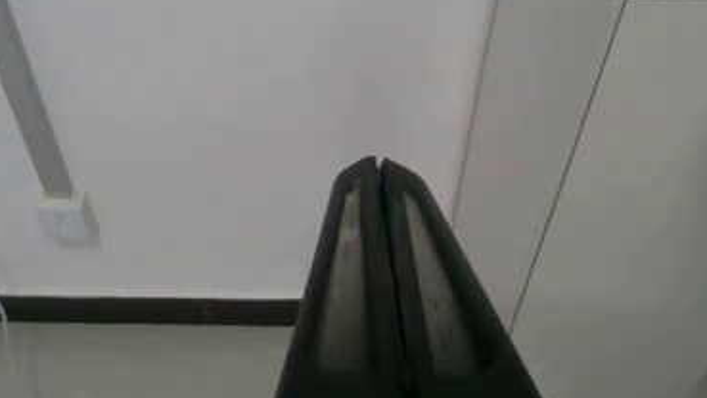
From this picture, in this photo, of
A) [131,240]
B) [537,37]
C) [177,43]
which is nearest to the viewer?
[537,37]

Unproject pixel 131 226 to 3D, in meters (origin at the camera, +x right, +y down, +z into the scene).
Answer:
(-0.314, 0.039, 0.877)

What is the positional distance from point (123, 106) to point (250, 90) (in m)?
0.154

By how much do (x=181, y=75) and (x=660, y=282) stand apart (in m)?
0.541

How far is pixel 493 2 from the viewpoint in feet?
2.202

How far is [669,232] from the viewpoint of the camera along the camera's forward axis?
1.756 feet

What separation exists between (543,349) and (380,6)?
1.296ft

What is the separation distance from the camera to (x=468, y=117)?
2.528 ft

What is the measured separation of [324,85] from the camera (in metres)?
0.731

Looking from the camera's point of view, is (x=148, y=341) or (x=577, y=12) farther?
(x=148, y=341)

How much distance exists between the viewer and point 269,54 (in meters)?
0.702

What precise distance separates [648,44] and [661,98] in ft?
0.154

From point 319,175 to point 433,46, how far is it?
0.226 m

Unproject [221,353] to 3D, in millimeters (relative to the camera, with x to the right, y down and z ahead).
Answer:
(-209, 244, 984)

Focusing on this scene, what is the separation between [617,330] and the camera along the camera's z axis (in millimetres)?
635

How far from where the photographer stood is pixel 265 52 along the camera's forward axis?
702 mm

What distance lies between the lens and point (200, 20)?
2.205 feet

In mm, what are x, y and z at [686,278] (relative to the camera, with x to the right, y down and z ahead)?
(302, 72, 580)

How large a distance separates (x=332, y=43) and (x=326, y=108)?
0.086m

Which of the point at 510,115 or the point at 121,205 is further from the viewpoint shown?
the point at 121,205

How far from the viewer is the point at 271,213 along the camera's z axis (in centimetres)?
86.9

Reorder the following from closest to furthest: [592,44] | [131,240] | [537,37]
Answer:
[592,44] < [537,37] < [131,240]

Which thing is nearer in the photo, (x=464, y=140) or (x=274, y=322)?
(x=464, y=140)
